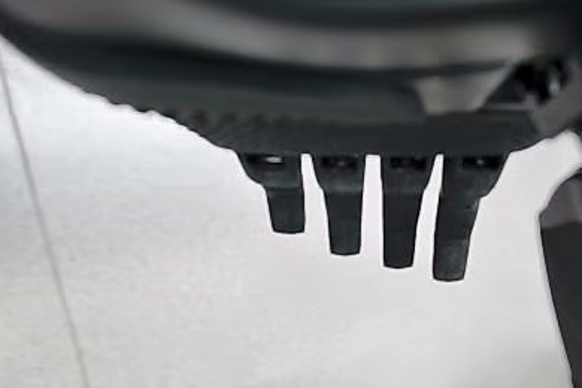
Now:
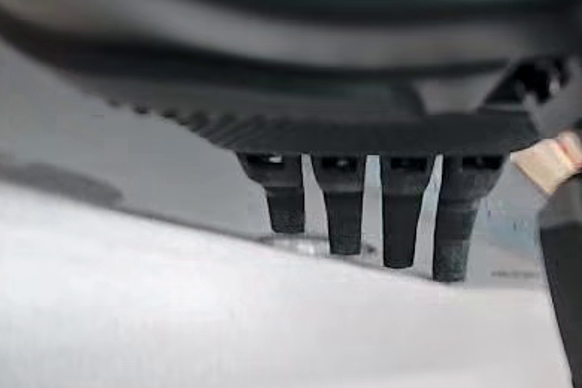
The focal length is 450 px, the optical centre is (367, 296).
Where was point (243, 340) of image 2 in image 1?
hidden
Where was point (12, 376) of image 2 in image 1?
[88, 131]
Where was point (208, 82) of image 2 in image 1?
on the gripper
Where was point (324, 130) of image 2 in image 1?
on the gripper
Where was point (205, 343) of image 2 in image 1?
hidden
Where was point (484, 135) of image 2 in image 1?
on the gripper
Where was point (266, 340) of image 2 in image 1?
hidden
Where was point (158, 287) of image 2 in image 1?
hidden
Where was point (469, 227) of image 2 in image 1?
on the gripper
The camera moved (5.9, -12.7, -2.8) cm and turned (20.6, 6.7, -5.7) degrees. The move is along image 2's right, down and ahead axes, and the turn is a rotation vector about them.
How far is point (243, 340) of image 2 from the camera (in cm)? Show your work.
Match in image 1: hidden, so can't triangulate
Depth ≈ 78.0 cm
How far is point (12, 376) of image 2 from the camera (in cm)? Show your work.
Match in image 1: (88, 131)
Lens distortion: small
Corrected for the turn = (88, 131) rotated by (-20.6, -6.7, 5.7) degrees = (45, 265)
Shift in y = 265 − 376 = -111 px
Pixels from centre = 265 − 296 = -31 px
Depth = (focal length × move down − pixels from centre × move ahead) / shift = (450 × (-12.7) − (-31) × (-2.8)) / (-111) = (-5715 − 86.8) / (-111) = -5801.8 / (-111) = 52.3 cm
